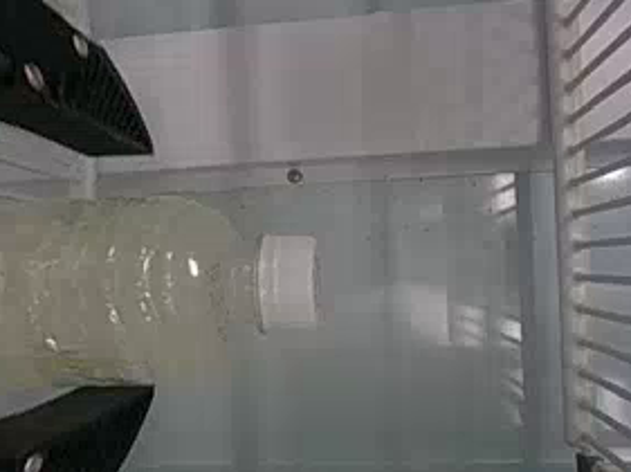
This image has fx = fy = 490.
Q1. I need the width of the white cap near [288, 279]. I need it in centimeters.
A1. 1.7 cm

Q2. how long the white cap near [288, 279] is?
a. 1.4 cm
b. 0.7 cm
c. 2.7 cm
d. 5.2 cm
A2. c. 2.7 cm

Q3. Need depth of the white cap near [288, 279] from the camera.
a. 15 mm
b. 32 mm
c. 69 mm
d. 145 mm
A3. d. 145 mm

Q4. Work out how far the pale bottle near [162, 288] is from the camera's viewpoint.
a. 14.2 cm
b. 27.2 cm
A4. a. 14.2 cm

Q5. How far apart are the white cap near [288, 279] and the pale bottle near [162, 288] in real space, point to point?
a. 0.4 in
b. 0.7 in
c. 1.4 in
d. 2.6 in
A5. c. 1.4 in

